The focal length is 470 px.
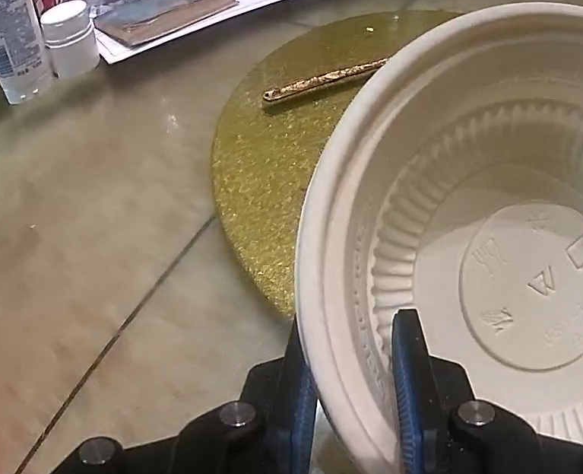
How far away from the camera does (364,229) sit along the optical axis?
118 mm

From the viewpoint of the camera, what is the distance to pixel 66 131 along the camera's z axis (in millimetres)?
309

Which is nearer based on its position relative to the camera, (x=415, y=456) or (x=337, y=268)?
(x=415, y=456)

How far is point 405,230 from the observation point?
0.13 metres

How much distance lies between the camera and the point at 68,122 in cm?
31.5

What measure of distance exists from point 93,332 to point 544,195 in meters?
0.21

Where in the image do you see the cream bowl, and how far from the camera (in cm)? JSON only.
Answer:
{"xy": [551, 235], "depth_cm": 13.4}

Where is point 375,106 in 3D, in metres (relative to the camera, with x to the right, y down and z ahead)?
(0.019, -0.031, 0.106)

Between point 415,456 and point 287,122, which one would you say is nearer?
point 415,456

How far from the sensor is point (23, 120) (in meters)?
0.32

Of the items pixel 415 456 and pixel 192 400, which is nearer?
pixel 415 456

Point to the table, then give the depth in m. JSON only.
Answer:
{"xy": [57, 235], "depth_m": 0.253}

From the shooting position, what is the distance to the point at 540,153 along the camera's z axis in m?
0.14

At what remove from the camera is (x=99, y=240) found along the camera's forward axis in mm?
250

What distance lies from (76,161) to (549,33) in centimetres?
28.3

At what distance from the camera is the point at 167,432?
0.19 metres

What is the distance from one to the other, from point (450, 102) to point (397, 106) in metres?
0.02

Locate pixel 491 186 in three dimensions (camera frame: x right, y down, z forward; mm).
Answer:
(63, -15, 138)

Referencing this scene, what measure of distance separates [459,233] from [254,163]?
13.9 cm
